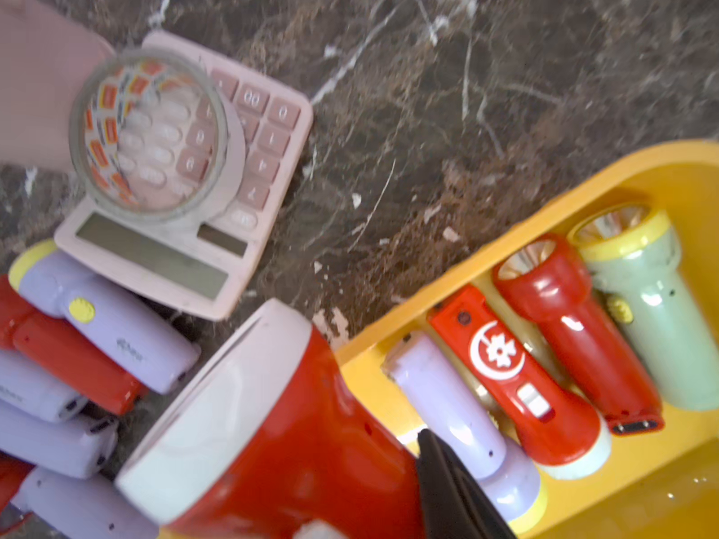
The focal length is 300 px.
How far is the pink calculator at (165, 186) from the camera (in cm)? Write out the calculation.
True span ≈ 14.1 cm
Edges: (125, 286), (218, 54)
Span in the image = √((218 − 125)² + (286 − 54)²) = 250 px
Depth = focal length × true span / span in the image = 300 × 14.1 / 250 = 16.9 cm
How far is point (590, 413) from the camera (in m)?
0.178
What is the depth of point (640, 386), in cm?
17.3
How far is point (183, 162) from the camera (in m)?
0.171
